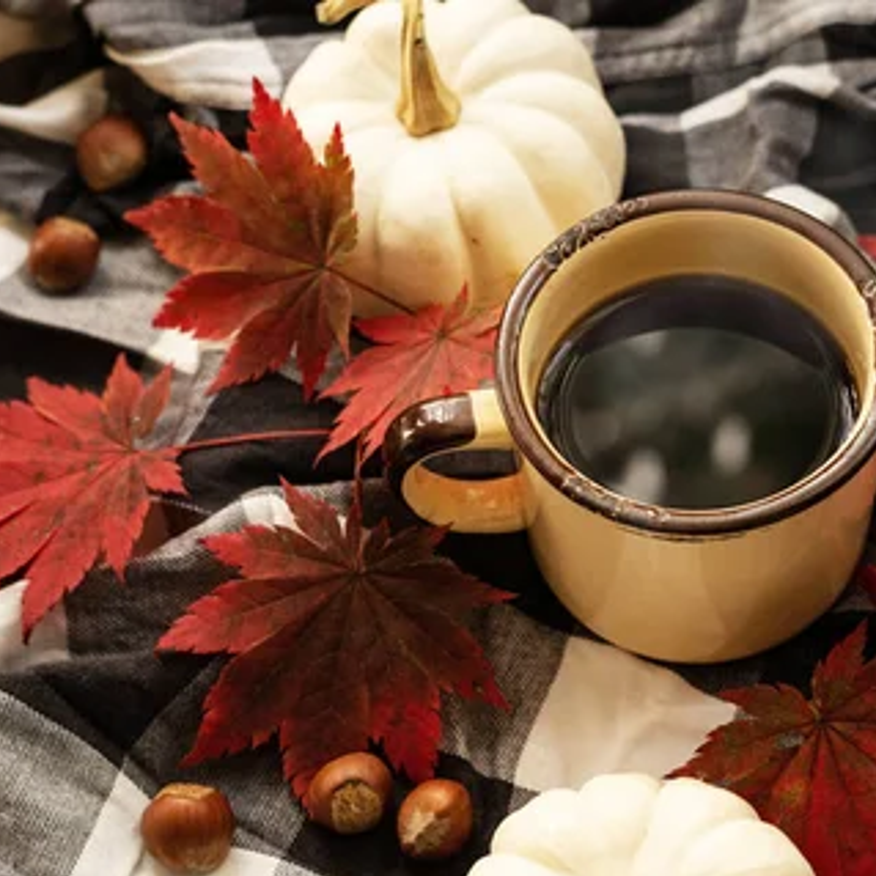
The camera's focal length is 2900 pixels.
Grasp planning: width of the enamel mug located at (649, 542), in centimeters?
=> 8.9 cm
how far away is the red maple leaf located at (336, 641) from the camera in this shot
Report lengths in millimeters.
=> 632 mm
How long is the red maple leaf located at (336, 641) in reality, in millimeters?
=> 77 mm
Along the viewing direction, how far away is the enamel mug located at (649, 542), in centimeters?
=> 59.1 cm
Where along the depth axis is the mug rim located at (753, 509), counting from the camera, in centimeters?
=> 58.1 cm
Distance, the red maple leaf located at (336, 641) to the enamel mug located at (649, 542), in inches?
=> 3.1 in
